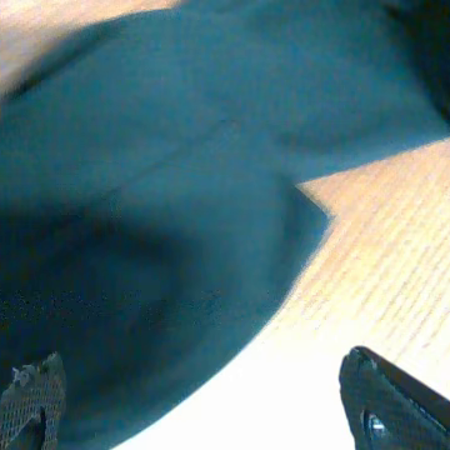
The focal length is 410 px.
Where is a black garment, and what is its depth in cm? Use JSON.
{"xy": [99, 238], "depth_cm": 17.6}
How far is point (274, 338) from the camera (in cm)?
18.2
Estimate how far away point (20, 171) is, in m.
0.176
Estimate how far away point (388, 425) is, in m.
0.078
